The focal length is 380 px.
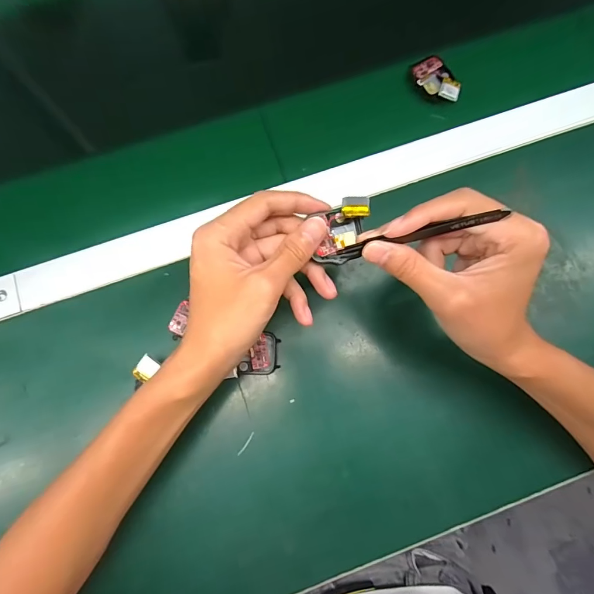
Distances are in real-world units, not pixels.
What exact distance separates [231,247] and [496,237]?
0.163 metres

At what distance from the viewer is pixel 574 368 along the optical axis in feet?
0.852

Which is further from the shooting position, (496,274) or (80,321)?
(80,321)

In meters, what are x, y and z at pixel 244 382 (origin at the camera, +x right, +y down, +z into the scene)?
(-0.047, 0.076, 0.331)

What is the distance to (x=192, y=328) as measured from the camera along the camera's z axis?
0.799 ft

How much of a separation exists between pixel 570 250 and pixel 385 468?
0.892ft

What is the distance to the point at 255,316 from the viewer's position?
0.237 m

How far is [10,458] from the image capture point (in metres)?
0.318

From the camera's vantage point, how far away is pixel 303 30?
1.339 metres

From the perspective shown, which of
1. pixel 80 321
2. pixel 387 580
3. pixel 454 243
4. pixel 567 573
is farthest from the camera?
pixel 567 573

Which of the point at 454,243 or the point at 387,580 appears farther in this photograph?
the point at 387,580

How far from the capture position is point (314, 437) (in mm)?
332

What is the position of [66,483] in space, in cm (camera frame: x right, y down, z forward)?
(-14.8, 12.0, 24.1)

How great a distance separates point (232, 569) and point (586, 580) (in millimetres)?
1114

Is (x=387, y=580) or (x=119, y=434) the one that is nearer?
(x=119, y=434)

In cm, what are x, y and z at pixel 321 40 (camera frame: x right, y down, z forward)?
(9.2, -94.4, 138.2)

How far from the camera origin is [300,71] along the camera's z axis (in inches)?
56.18

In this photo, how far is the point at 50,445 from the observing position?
0.323m

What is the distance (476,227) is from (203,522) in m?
0.303

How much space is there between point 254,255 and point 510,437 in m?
0.275

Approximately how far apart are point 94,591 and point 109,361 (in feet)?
0.584

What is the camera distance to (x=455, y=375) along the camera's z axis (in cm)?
35.1

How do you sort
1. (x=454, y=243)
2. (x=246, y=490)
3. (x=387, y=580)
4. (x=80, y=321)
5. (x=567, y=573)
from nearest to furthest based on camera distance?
(x=454, y=243) → (x=246, y=490) → (x=80, y=321) → (x=387, y=580) → (x=567, y=573)
